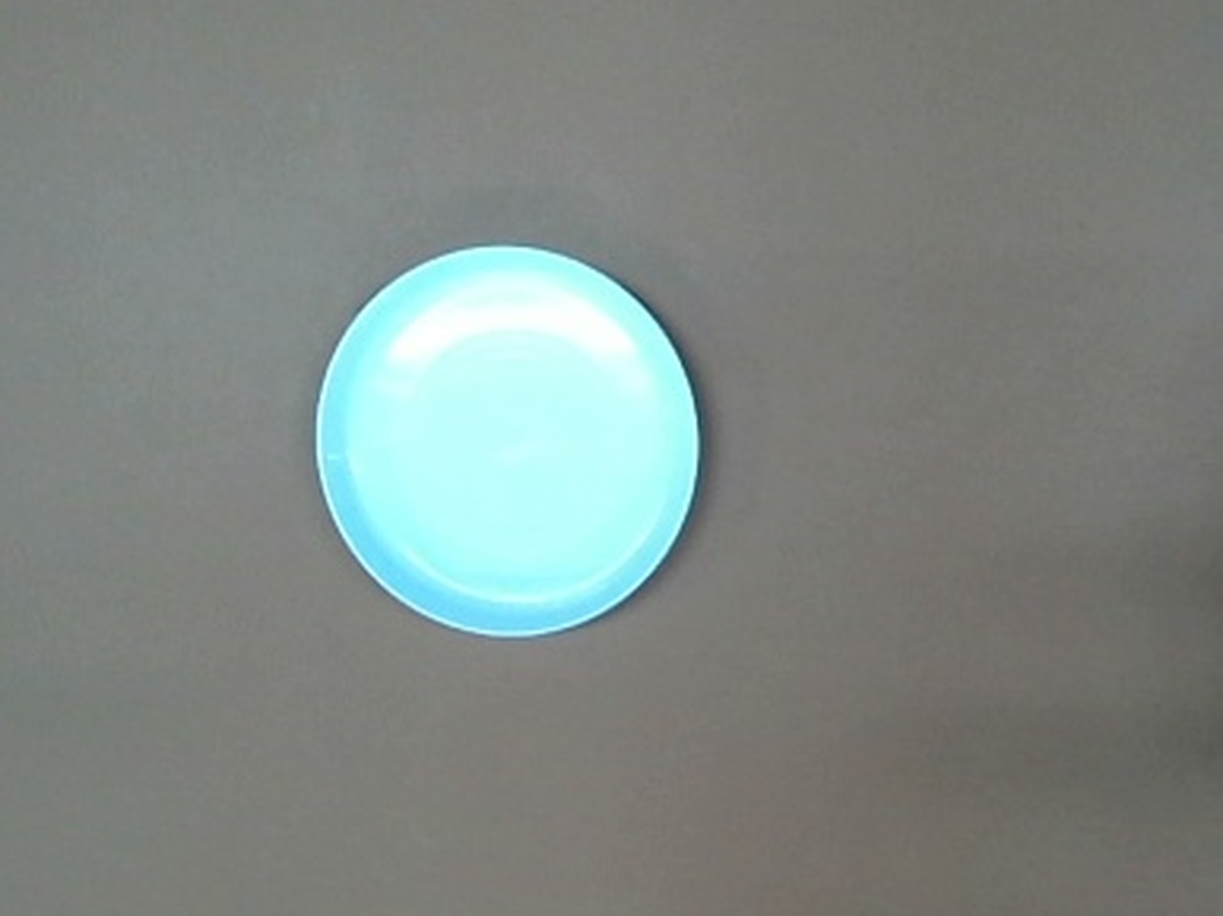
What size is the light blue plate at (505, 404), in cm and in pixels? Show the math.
True size ≈ 18.4 cm
Edge pixels: (508, 248), (508, 635)
Size in pixels = 635 - 248 = 387 px
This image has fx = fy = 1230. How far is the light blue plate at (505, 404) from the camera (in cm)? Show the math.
Distance = focal length × true size / size in pixels = 1230 × 18.4 / 387 = 58.5 cm
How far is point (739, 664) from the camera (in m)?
0.613
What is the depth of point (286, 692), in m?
0.629
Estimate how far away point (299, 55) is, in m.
0.580
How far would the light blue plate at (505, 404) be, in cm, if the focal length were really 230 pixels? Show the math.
Distance = focal length × true size / size in pixels = 230 × 18.4 / 387 = 10.9 cm
